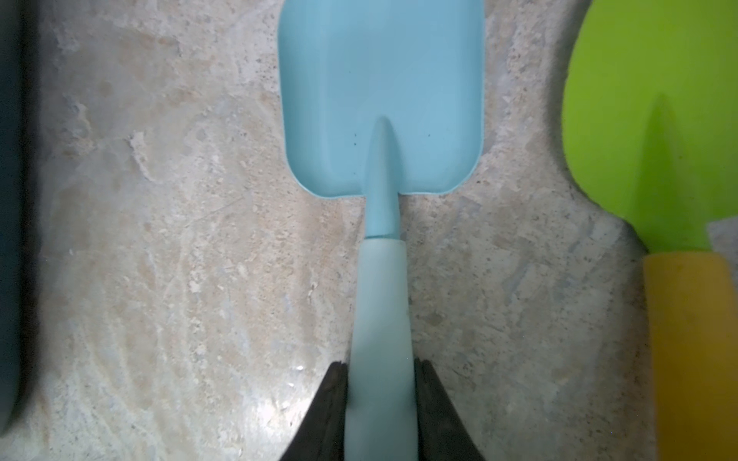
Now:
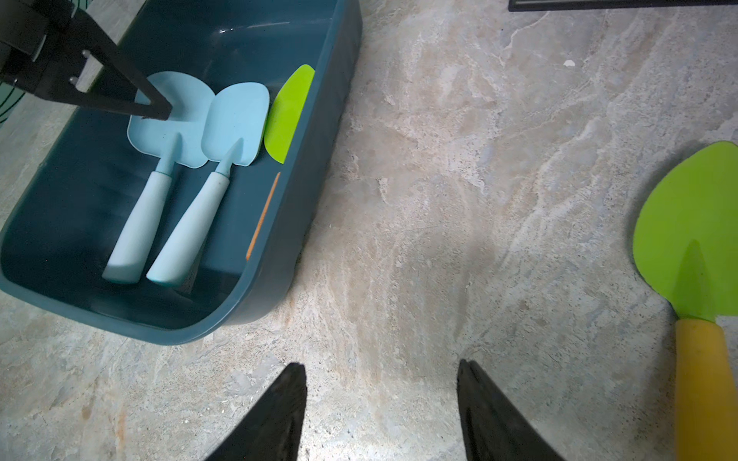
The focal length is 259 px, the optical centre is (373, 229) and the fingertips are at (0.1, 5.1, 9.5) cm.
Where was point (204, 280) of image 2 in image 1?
out of view
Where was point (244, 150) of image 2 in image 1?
out of view
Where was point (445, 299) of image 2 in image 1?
[279, 325]
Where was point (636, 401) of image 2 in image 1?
[592, 403]
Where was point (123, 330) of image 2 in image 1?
out of view
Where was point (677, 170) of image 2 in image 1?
out of view
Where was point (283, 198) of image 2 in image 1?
out of view
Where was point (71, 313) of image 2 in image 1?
out of view
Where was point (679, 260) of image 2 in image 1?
[640, 142]
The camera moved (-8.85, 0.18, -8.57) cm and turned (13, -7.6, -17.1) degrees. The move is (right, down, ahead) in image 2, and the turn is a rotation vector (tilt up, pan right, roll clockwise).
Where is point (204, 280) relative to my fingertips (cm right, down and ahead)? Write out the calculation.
Same point in image 1: out of view, so can't triangulate
Depth ≈ 22.9 cm
Right of the camera ≈ -15.0 cm
Down from the camera ≈ 4.3 cm
From the fingertips = (right, down, depth) - fingertips = (-15.0, 4.3, 22.9) - (0.1, 5.1, 9.5) = (-15.1, -0.8, 13.4) cm
Is that point where the fingertips would close? no
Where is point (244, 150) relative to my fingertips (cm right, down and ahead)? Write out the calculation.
Same point in image 1: out of view, so can't triangulate
Depth ≈ 25.7 cm
Right of the camera ≈ -12.8 cm
Down from the camera ≈ -7.3 cm
From the fingertips = (right, down, depth) - fingertips = (-12.8, -7.3, 25.7) - (0.1, 5.1, 9.5) = (-12.9, -12.4, 16.2) cm
Is that point where the fingertips would close? no
